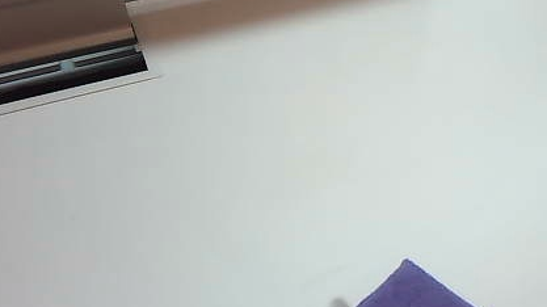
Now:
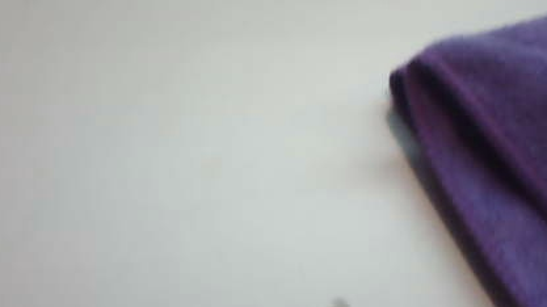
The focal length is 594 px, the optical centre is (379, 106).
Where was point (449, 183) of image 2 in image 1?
out of view
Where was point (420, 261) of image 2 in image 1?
out of view
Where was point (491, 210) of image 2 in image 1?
out of view
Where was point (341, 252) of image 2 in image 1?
out of view
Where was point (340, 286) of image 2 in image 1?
out of view
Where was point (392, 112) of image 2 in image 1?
out of view
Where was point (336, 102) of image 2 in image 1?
out of view
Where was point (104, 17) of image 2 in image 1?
out of view
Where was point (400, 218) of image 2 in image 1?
out of view
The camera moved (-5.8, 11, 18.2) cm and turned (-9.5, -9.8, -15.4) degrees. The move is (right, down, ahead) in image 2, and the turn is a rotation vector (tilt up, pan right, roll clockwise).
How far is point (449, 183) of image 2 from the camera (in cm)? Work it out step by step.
Same point in image 1: out of view, so can't triangulate
Depth by eye ~ 17.2 cm
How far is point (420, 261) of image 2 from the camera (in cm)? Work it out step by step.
Same point in image 1: out of view, so can't triangulate
Depth by eye ~ 17.0 cm
